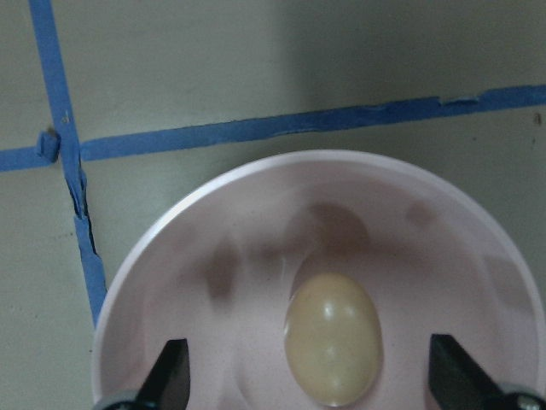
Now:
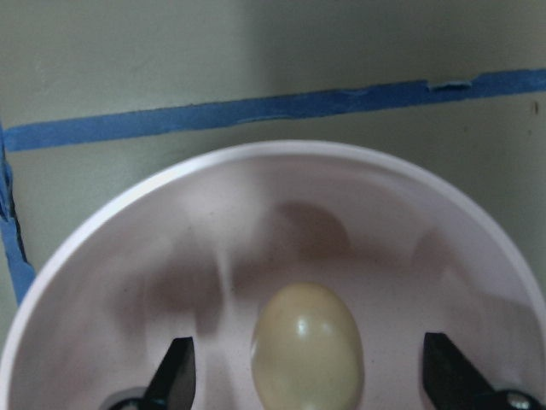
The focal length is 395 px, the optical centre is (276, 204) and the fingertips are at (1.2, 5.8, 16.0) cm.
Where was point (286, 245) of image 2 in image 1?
[315, 240]
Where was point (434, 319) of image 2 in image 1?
[448, 308]
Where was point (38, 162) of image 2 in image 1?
[108, 170]
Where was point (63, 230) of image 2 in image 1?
[127, 226]
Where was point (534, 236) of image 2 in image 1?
[535, 236]
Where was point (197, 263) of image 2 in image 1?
[239, 255]
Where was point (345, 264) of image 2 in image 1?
[367, 257]
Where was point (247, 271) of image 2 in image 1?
[282, 262]
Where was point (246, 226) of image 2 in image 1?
[281, 224]
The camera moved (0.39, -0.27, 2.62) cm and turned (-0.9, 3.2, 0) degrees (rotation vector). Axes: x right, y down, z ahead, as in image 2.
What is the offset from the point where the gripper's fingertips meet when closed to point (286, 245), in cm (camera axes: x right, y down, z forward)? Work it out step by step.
Same point in image 1: (315, 240)
Lens distortion: small
Corrected for the turn = (315, 240) rotated by (0.9, -3.2, 0) degrees = (293, 234)
Disparity in y = 234 - 245 = -11 px
Pixels from centre = 234 - 204 = 30 px
Depth = (focal length * move down - pixels from centre * move ahead) / disparity = (395 * (-0.27) - 30 * 2.62) / (-11) = (-106.65 - 78.6) / (-11) = -185.25 / (-11) = 16.8 cm
Right of the camera = (x - centre x) * depth / focal length = (286 - 276) * 16.8 / 395 = 0.4 cm
Down from the camera = (y - centre y) * depth / focal length = (245 - 204) * 16.8 / 395 = 1.7 cm
From the fingertips = (right, down, depth) - fingertips = (0.4, 1.7, 16.8) - (1.2, 5.8, 16.0) = (-0.8, -4.1, 0.8) cm
If I closed now, would that point be between the fingertips? no
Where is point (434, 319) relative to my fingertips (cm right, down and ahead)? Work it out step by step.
Same point in image 1: (448, 308)
Lens distortion: small
Corrected for the turn = (448, 308) rotated by (0.9, -3.2, 0) degrees = (422, 299)
Disparity in y = 299 - 319 = -20 px
Pixels from centre = 299 - 204 = 95 px
Depth = (focal length * move down - pixels from centre * move ahead) / disparity = (395 * (-0.27) - 95 * 2.62) / (-20) = (-106.65 - 248.9) / (-20) = -355.55 / (-20) = 17.8 cm
Right of the camera = (x - centre x) * depth / focal length = (434 - 276) * 17.8 / 395 = 7.1 cm
Down from the camera = (y - centre y) * depth / focal length = (319 - 204) * 17.8 / 395 = 5.2 cm
From the fingertips = (right, down, depth) - fingertips = (7.1, 5.2, 17.8) - (1.2, 5.8, 16.0) = (5.9, -0.6, 1.8) cm
If I closed now, would that point be between the fingertips? no
